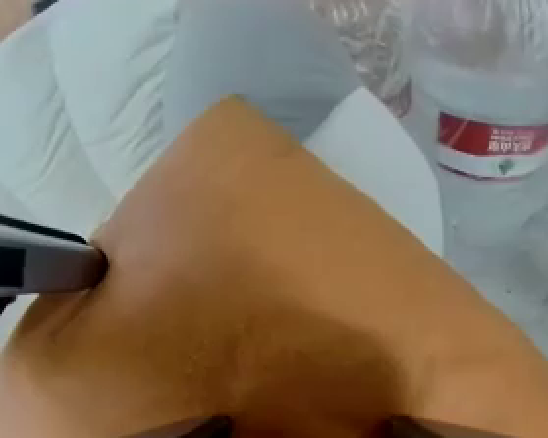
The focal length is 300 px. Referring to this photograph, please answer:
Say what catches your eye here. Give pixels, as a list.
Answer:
- cushion [262, 293]

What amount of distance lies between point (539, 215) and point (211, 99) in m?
0.618

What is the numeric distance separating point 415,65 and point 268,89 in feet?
0.753

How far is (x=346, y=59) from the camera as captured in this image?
0.976 feet

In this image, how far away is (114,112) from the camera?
400 millimetres

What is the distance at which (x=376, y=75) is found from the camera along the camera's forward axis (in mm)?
405

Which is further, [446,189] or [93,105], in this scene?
[446,189]

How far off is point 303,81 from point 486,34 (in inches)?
9.62

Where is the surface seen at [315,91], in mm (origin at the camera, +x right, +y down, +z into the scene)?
(39, -128, 291)

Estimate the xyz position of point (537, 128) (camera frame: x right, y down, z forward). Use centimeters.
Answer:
(35.0, -13.9, 31.7)

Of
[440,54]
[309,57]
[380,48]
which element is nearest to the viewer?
[309,57]

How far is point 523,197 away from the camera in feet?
1.334

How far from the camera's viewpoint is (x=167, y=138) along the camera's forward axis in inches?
15.91

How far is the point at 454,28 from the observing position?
0.313m

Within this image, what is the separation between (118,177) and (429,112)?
482 mm

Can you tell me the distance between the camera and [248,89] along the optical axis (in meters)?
0.311

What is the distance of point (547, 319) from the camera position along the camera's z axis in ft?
1.176

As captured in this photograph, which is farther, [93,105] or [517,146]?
[93,105]
